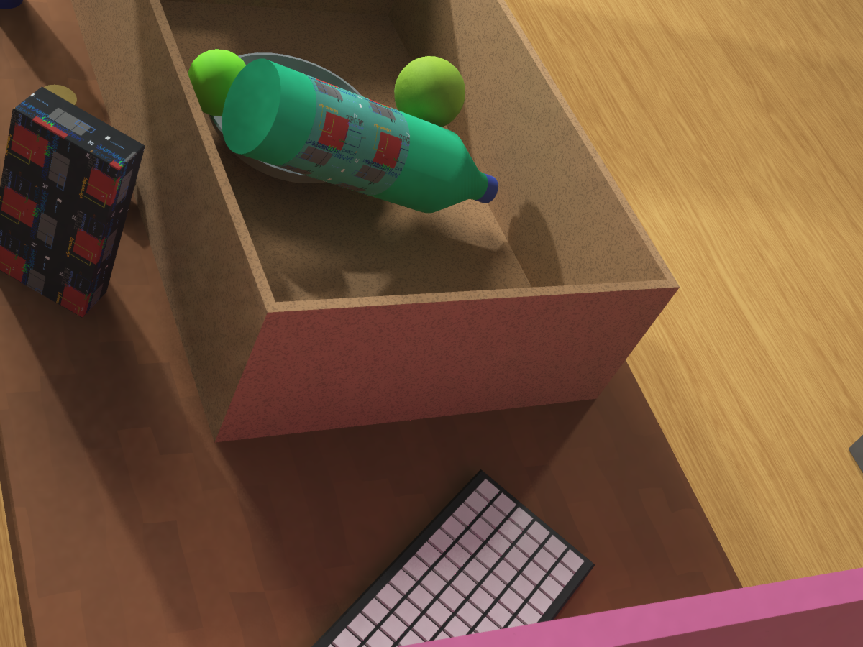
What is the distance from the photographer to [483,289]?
1288 millimetres

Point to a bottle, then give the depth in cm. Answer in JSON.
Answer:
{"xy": [348, 140], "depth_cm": 114.7}

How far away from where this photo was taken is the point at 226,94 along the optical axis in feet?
3.93

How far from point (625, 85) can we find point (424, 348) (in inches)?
81.24

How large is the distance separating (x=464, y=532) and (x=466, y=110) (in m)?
0.54

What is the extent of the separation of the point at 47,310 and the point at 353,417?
278 millimetres

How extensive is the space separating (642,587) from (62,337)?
55.0 cm

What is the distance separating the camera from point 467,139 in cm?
141.0

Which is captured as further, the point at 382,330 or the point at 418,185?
the point at 418,185

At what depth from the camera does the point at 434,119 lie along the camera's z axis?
1.27 m

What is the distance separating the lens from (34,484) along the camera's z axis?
3.160 feet

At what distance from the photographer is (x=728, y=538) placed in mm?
2143

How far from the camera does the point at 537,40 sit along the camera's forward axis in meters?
2.97

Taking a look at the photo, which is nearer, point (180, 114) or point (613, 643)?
point (613, 643)

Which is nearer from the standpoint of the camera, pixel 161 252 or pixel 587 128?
pixel 161 252

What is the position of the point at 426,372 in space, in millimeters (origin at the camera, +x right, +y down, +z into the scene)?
(-5, 43, 1085)

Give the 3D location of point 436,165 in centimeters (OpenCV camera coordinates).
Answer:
(0.5, -15.4, 122.3)

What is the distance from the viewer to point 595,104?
2.88m
